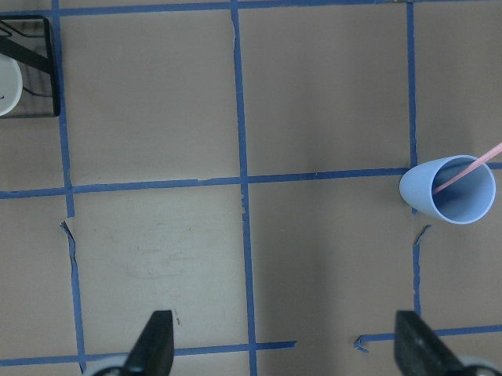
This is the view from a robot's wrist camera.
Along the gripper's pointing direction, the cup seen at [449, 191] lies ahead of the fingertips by 33.5 cm.
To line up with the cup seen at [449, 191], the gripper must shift right.
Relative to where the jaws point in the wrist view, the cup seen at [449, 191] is 1.7 cm up.
